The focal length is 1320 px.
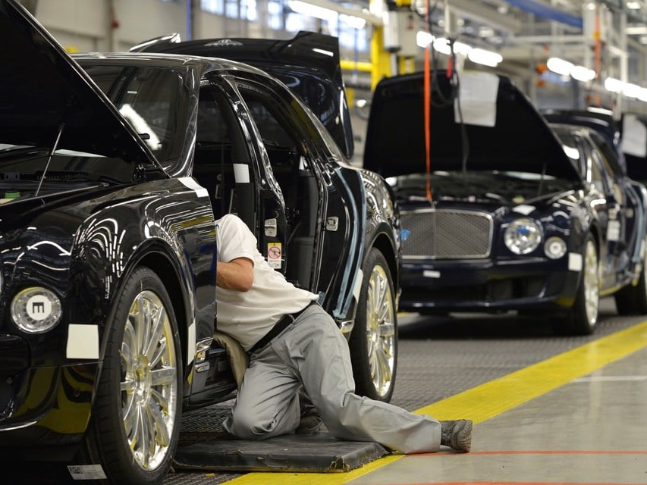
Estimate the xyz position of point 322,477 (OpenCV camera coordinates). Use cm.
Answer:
(0, 84, 475)

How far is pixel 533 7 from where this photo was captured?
24591 mm

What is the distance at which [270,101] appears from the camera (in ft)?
20.3

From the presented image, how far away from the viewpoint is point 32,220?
3955mm

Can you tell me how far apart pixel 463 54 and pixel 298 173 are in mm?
15405

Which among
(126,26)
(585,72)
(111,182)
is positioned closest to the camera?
(111,182)

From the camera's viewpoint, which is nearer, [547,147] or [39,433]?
[39,433]

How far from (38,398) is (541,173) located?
7445 mm

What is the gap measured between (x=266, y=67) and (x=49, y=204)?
322cm

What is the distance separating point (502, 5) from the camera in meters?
28.1

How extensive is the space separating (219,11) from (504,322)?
454 inches

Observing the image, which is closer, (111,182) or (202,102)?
(111,182)

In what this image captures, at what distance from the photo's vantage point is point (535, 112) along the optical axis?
10103mm

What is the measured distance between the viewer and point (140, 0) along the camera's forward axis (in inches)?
770

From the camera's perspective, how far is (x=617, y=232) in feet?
37.3

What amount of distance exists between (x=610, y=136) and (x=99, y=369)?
9254 mm

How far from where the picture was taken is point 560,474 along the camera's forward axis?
4672 mm

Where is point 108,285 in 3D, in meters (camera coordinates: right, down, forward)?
(-0.65, 0.13, 4.01)

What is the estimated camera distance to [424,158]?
10813 mm

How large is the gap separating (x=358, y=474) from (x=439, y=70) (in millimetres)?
5956

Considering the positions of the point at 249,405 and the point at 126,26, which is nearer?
the point at 249,405

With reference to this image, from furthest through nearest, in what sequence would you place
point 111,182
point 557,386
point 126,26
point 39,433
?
1. point 126,26
2. point 557,386
3. point 111,182
4. point 39,433

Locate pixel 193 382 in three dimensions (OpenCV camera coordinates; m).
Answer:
(-0.48, 0.52, 4.95)
